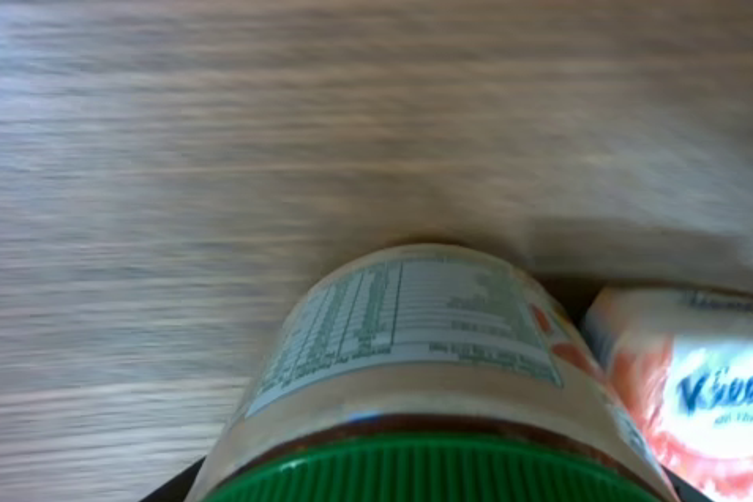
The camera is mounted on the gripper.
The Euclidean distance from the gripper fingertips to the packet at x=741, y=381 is 65 mm.
